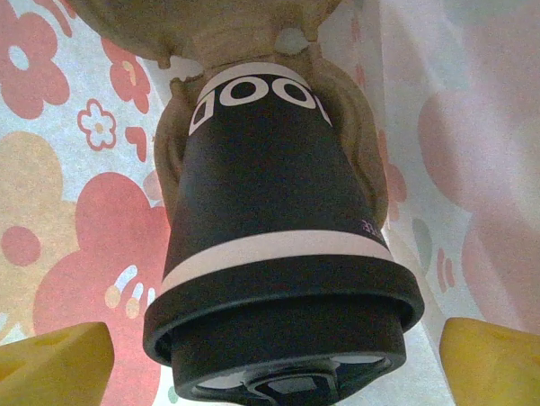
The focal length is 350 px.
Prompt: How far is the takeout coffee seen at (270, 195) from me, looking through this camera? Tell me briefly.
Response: Roughly 8.6cm from the viewpoint.

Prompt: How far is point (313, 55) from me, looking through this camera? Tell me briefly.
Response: 16.1cm, roughly.

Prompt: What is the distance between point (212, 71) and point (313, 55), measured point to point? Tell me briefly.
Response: My estimate is 4.7cm.

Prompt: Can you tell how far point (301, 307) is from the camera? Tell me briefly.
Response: Depth: 7.0cm.

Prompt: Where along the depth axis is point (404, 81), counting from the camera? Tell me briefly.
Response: Somewhere near 19.4cm.

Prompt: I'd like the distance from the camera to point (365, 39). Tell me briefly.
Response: Around 18.0cm.

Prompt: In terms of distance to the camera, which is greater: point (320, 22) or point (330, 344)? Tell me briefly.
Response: Point (320, 22).

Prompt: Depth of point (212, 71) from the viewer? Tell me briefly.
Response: 15.8cm.

